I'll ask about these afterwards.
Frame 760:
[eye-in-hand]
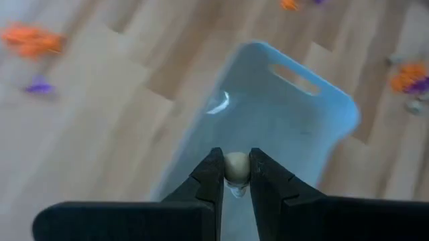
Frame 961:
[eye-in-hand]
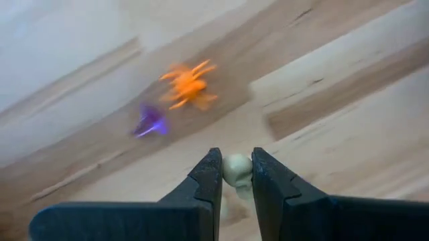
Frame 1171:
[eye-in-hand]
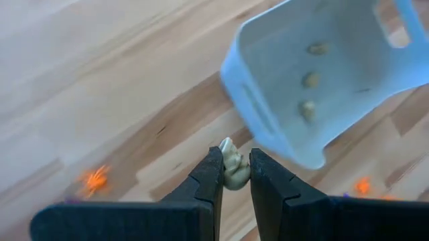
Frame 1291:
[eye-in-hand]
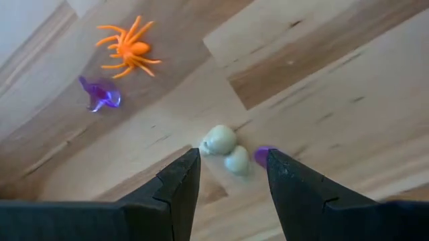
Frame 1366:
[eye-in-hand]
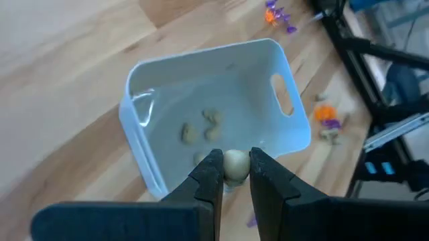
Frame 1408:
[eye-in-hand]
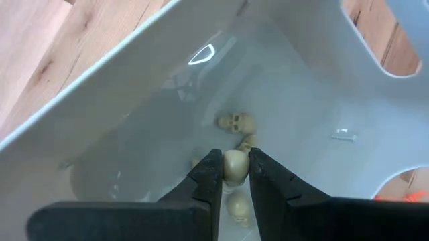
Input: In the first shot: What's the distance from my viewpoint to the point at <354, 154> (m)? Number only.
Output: 0.296
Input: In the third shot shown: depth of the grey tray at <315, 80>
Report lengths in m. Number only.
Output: 0.279
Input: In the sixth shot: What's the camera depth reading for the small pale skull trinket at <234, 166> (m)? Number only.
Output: 0.097
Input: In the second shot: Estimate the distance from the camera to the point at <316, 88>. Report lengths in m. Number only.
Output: 0.140
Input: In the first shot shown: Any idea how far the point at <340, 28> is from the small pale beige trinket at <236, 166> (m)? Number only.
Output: 0.332
